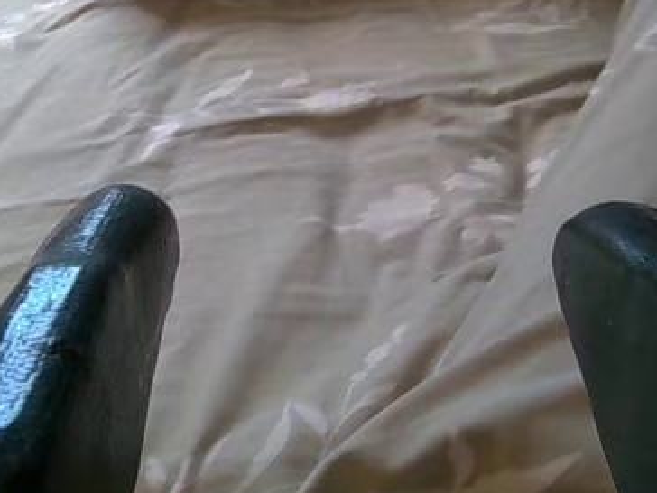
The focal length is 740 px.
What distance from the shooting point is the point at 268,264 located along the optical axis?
501mm

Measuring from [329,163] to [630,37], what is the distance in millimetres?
254

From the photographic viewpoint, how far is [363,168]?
22.57 inches

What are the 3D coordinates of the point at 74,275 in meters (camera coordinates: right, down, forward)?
(-0.026, 0.003, 0.074)

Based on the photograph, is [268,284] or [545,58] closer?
[268,284]

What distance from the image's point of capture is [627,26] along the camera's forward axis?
574 mm

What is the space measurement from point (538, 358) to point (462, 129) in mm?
327

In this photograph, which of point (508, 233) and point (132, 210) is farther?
point (508, 233)

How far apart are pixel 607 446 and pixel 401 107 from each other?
21.55 inches

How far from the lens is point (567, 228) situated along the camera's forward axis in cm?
10.5

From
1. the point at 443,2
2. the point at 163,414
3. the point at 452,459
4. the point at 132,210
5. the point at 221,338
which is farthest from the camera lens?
the point at 443,2

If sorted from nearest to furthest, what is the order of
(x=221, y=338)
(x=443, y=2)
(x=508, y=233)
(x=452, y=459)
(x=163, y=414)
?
1. (x=452, y=459)
2. (x=163, y=414)
3. (x=221, y=338)
4. (x=508, y=233)
5. (x=443, y=2)

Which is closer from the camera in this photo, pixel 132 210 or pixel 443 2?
pixel 132 210

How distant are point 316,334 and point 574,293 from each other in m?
0.36

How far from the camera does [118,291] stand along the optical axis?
3.04 inches

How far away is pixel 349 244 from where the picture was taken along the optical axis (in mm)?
514

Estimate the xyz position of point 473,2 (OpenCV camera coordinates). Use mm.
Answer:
(154, -258, 742)

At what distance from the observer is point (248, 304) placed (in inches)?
18.68

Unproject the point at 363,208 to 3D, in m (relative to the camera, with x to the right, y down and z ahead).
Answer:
(0.027, -0.029, 0.542)

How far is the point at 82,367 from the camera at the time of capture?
65mm

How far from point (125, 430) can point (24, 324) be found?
0.070ft

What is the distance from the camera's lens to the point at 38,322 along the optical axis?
6.7 cm

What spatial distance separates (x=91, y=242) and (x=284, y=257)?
0.42 metres
